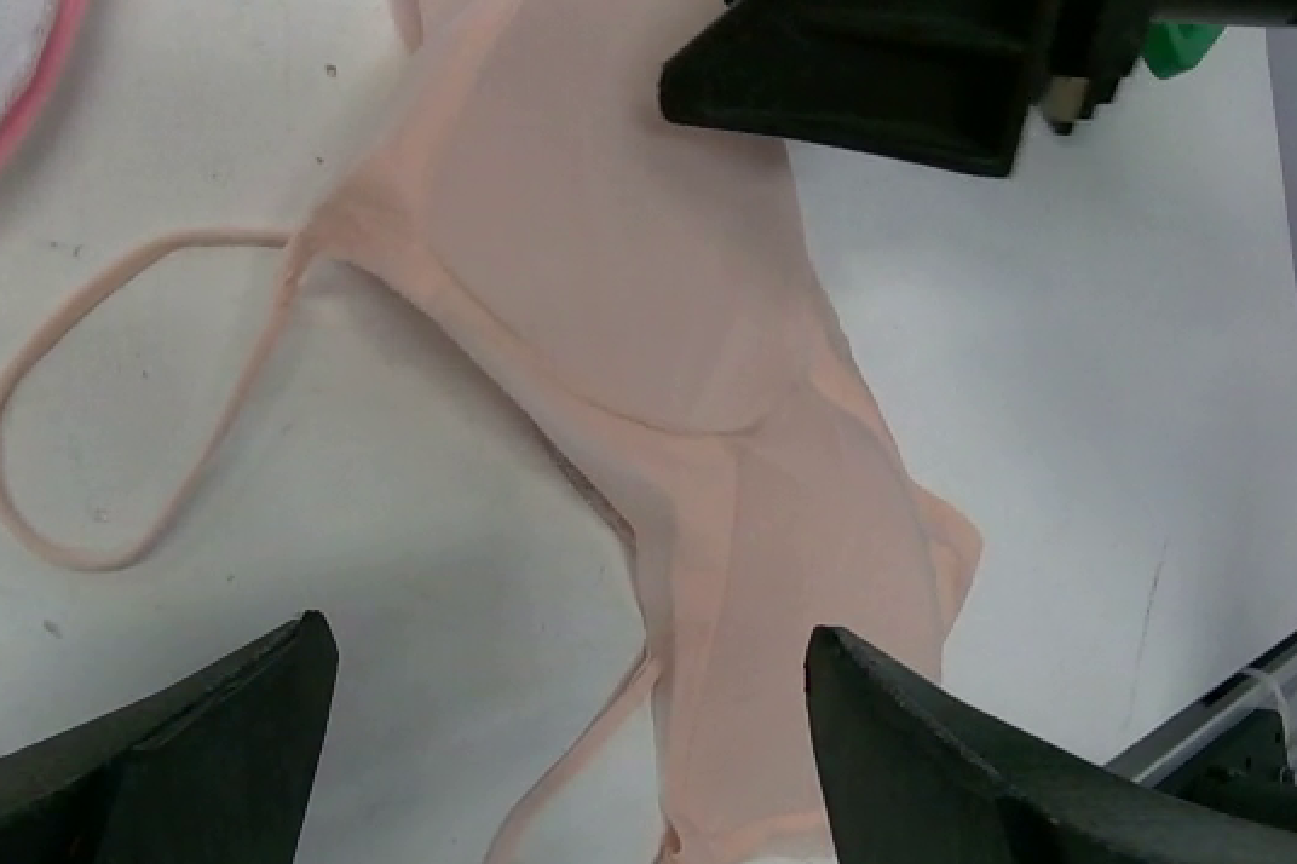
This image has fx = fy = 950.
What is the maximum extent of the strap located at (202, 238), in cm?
7.9 cm, roughly.

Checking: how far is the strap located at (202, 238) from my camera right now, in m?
I'd estimate 0.207 m.

